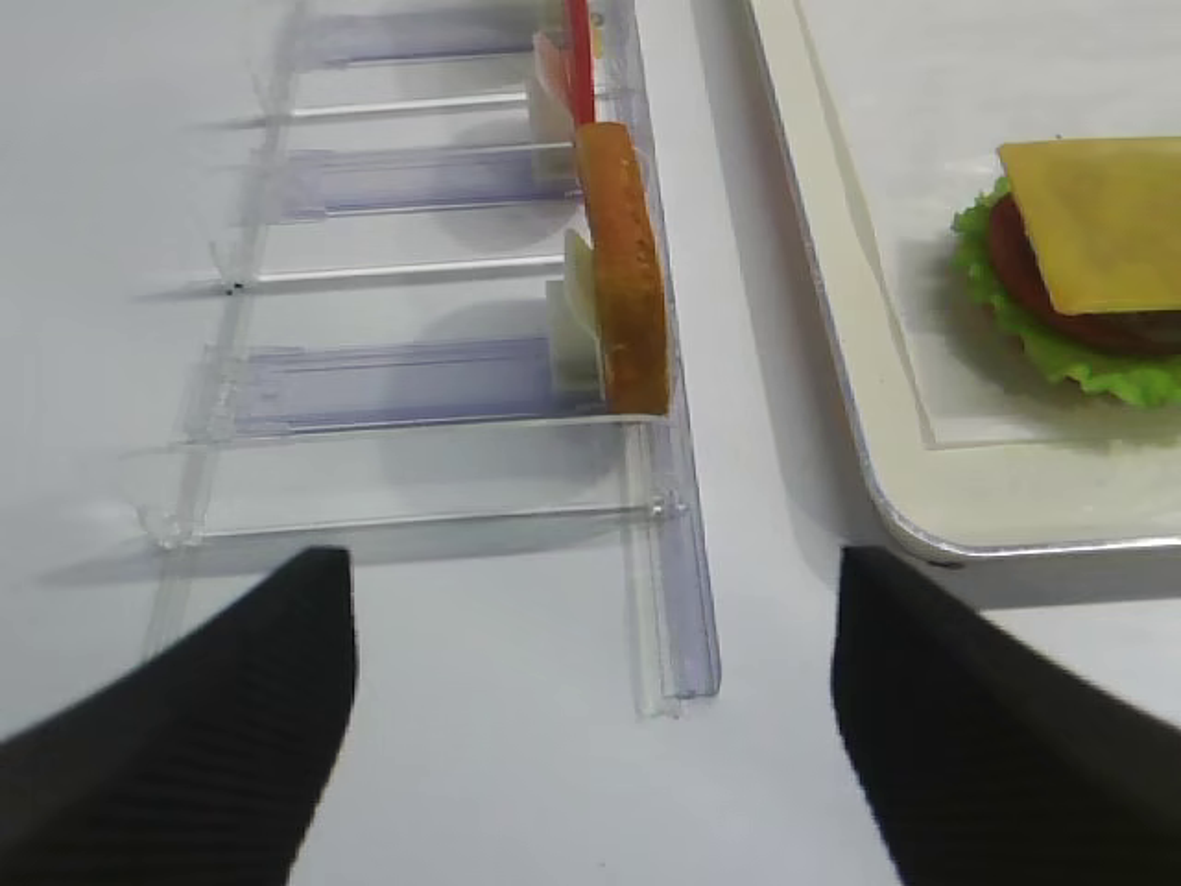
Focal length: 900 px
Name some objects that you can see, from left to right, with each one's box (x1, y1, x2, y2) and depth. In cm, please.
1. red tomato slice: [565, 0, 596, 126]; 36.5 cm
2. brown bread slice: [576, 124, 670, 415]; 25.8 cm
3. white tray: [749, 0, 1181, 563]; 30.4 cm
4. green lettuce leaf: [952, 179, 1181, 408]; 30.3 cm
5. brown meat patty: [987, 194, 1181, 356]; 32.6 cm
6. yellow cheese slice: [998, 137, 1181, 314]; 31.3 cm

